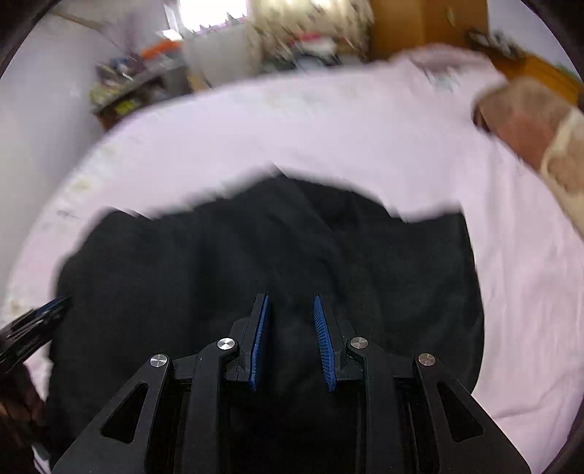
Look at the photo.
Q1. Could you estimate how far the spot at x=433, y=144 is from the camera?
A1. 318 mm

Q2. Which one is deeper in the image, the spot at x=249, y=146 or the spot at x=421, y=259?
A2. The spot at x=249, y=146

Q3. What is the direct line distance between the spot at x=375, y=171 and the spot at x=249, y=101?
A3. 471 mm

Q4. camera to the spot at x=249, y=101 distance pls
A4. 548 mm

Q5. Give me the depth of the spot at x=218, y=84.
A5. 1405 mm

